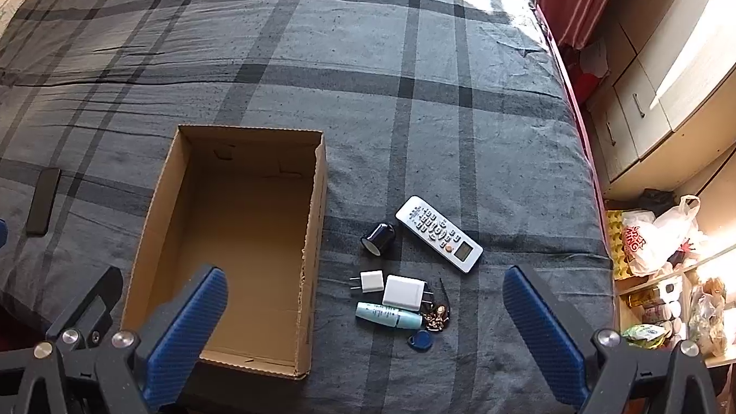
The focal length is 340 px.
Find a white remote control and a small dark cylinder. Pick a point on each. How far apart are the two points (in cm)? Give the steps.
White remote control: pixel (438, 234), depth ≈ 46.8 cm
Small dark cylinder: pixel (378, 238), depth ≈ 44.7 cm
Difference in the image plane ≈ 8.8 cm
Depth difference = 46.8 - 44.7 = 2.1 cm
Straight-line distance = √(difference in the image plane² + depth difference²) = √(8.8² + 2.1²) = 9.0 cm
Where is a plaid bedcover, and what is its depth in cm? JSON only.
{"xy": [374, 53], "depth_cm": 66.4}
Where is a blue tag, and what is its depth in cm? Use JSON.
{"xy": [420, 339], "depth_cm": 40.4}
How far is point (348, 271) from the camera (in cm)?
45.0
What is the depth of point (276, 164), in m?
0.490
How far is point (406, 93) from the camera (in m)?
0.615
